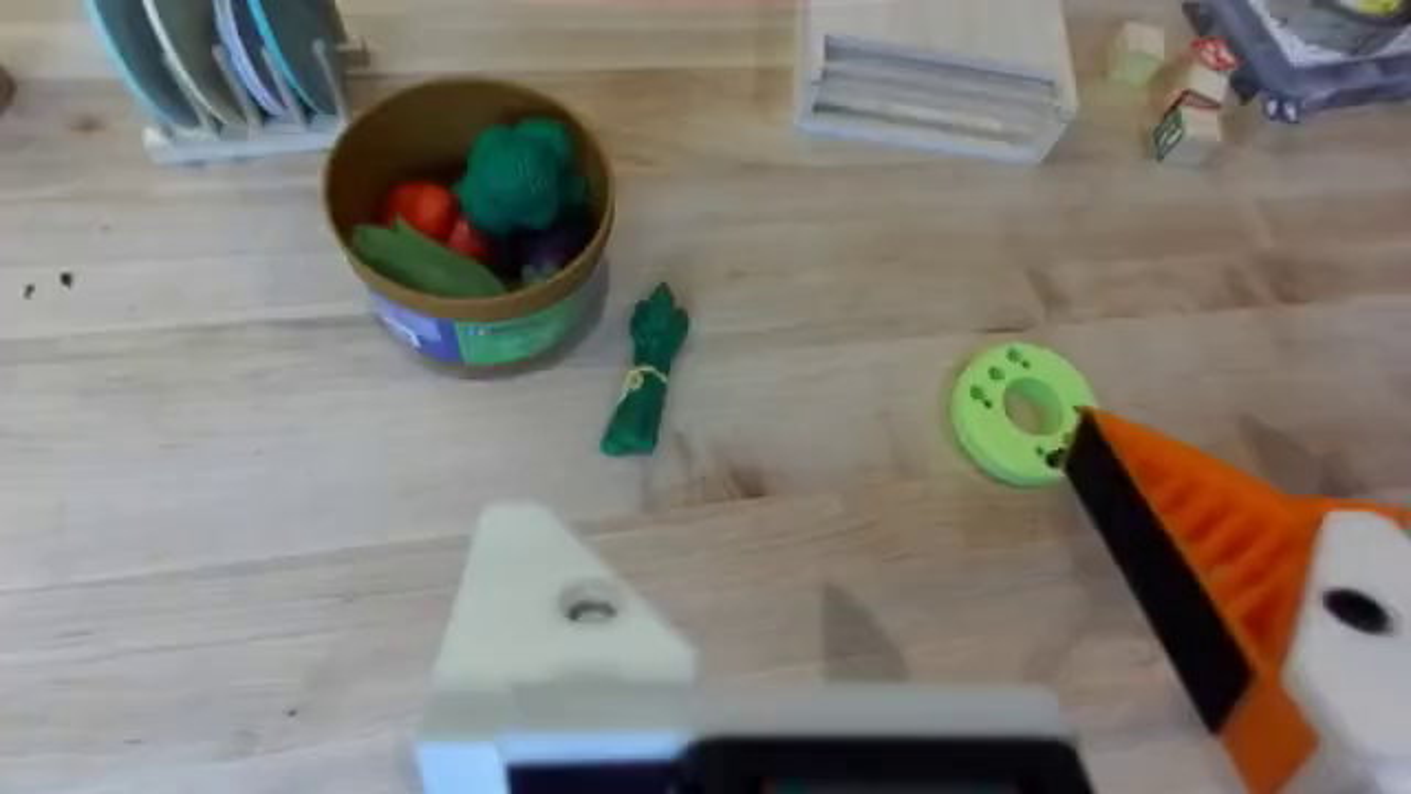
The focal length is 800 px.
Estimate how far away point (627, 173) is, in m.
0.532
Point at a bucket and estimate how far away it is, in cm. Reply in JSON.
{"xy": [497, 334], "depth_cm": 40.1}
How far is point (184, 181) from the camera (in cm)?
48.5
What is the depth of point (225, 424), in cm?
42.9
